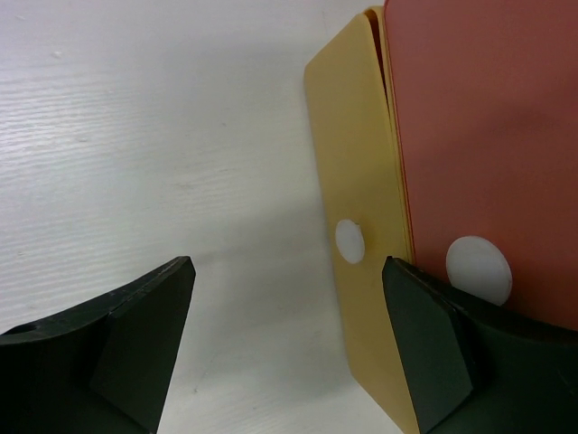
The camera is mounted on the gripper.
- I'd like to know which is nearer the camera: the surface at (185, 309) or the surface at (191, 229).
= surface at (185, 309)
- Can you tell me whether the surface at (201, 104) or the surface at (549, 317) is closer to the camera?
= surface at (549, 317)
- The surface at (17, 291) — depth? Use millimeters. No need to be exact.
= 162
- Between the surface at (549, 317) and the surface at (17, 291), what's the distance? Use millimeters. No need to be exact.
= 203
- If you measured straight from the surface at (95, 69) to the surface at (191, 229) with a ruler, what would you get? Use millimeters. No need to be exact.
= 88
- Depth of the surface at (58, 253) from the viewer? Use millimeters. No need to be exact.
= 166
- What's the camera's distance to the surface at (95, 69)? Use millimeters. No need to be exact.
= 165
